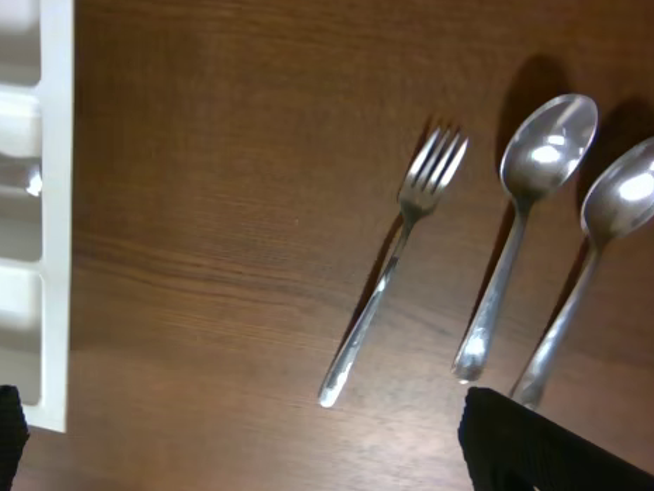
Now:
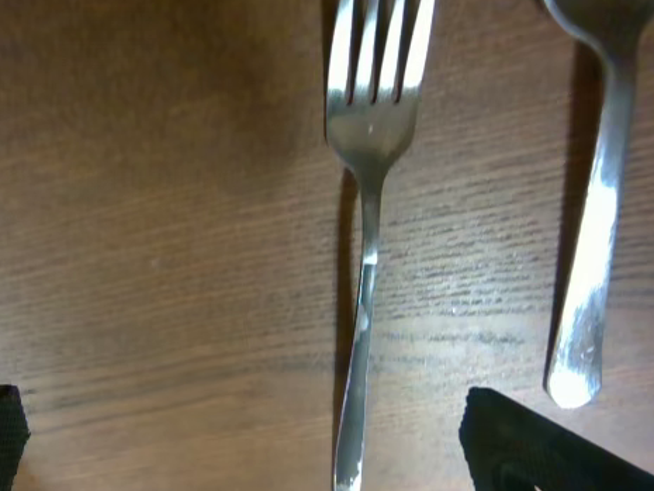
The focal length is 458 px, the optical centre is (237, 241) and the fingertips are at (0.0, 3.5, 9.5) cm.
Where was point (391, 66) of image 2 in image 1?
[434, 178]
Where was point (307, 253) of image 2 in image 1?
[368, 245]
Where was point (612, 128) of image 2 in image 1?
[512, 242]
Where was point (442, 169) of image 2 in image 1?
[440, 230]
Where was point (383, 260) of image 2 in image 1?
[400, 263]
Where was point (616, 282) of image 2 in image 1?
[499, 318]
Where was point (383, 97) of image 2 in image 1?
[427, 189]
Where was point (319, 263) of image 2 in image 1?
[370, 253]
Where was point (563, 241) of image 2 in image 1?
[481, 288]
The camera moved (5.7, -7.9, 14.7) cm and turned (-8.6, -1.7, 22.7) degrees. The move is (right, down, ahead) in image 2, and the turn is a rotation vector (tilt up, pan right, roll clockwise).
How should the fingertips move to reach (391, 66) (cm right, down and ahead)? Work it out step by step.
In image 1: (434, 178)
Lens distortion: small
Corrected for the turn = (434, 178) rotated by (8.6, 1.7, -22.7) degrees = (403, 27)
Parallax in y = 27 - 66 = -39 px
Pixels from centre = 27 - 241 = -214 px
Depth = (focal length × move down - pixels from centre × move ahead) / parallax = (458 × (-7.9) - (-214) × 14.7) / (-39) = (-3618.2 - (-3145.8)) / (-39) = -472.4 / (-39) = 12.1 cm
Right of the camera = (x - centre x) × depth / focal length = (391 - 237) × 12.1 / 458 = 4.1 cm
Down from the camera = (y - centre y) × depth / focal length = (66 - 241) × 12.1 / 458 = -4.6 cm
From the fingertips = (right, down, depth) - fingertips = (4.1, -4.6, 12.1) - (0.0, 3.5, 9.5) = (4.1, -8.1, 2.6) cm
If I closed now, would that point be between the fingertips? no
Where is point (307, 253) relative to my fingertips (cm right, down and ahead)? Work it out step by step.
In image 1: (368, 245)
Lens distortion: small
Corrected for the turn = (368, 245) rotated by (8.6, 1.7, -22.7) degrees = (363, 122)
Parallax in y = 122 - 253 = -131 px
Pixels from centre = 122 - 241 = -119 px
Depth = (focal length × move down - pixels from centre × move ahead) / parallax = (458 × (-7.9) - (-119) × 14.7) / (-131) = (-3618.2 - (-1749.3)) / (-131) = -1868.9 / (-131) = 14.3 cm
Right of the camera = (x - centre x) × depth / focal length = (307 - 237) × 14.3 / 458 = 2.2 cm
Down from the camera = (y - centre y) × depth / focal length = (253 - 241) × 14.3 / 458 = 0.4 cm
From the fingertips = (right, down, depth) - fingertips = (2.2, 0.4, 14.3) - (0.0, 3.5, 9.5) = (2.2, -3.1, 4.8) cm
If I closed now, would that point be between the fingertips? no
